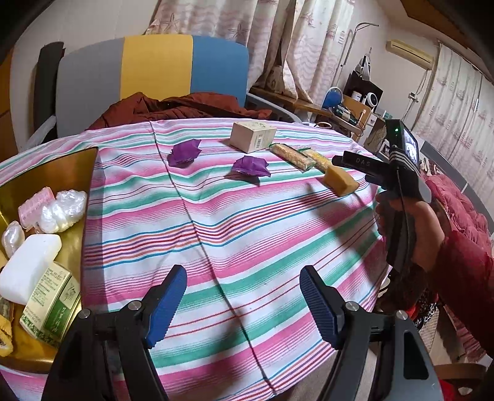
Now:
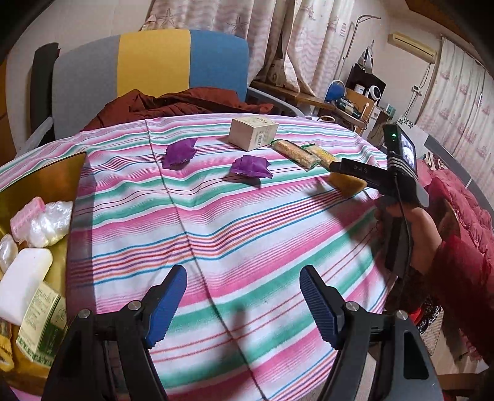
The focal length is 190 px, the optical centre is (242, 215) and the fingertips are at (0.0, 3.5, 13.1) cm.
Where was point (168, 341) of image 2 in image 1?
[175, 319]
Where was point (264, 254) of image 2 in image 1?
[263, 242]
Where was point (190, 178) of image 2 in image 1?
[195, 175]
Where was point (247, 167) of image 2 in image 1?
[247, 166]
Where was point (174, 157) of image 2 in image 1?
[180, 156]
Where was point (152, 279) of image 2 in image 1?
[161, 262]
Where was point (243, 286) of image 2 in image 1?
[245, 269]
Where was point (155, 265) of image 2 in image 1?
[163, 249]
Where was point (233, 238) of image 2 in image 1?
[235, 228]
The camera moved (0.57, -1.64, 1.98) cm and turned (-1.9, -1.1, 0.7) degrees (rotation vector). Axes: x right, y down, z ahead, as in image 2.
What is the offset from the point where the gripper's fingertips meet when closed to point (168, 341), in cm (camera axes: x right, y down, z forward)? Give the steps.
Same point in image 1: (175, 319)
Lens distortion: too large to triangulate
Estimated depth ≈ 11.1 cm
Right of the camera ≈ -5.5 cm
Down from the camera ≈ 9.4 cm
From the fingertips = (right, down, depth) - fingertips = (-5.5, 9.4, 11.1) - (0.0, 3.5, 13.1) = (-5.5, 5.9, -2.0) cm
If I closed now, would that point be between the fingertips? no
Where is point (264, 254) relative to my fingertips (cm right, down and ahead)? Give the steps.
Same point in image 1: (263, 242)
Lens distortion: small
With the camera's turn undone = (263, 242) rotated by (1.9, 1.1, -0.7) degrees = (267, 235)
Shift in y = 235 - 254 = -19 px
Pixels from centre = 235 - 215 = 20 px
Depth = (focal length * move down - pixels from centre * move ahead) / shift = (190 * (-1.64) - 20 * 1.98) / (-19) = (-311.6 - 39.6) / (-19) = -351.2 / (-19) = 18.5 cm
Right of the camera = (x - centre x) * depth / focal length = (264 - 242) * 18.5 / 190 = 2.1 cm
Down from the camera = (y - centre y) * depth / focal length = (254 - 215) * 18.5 / 190 = 3.8 cm
From the fingertips = (right, down, depth) - fingertips = (2.1, 3.8, 18.5) - (0.0, 3.5, 13.1) = (2.1, 0.3, 5.4) cm
If I closed now, would that point be between the fingertips? no
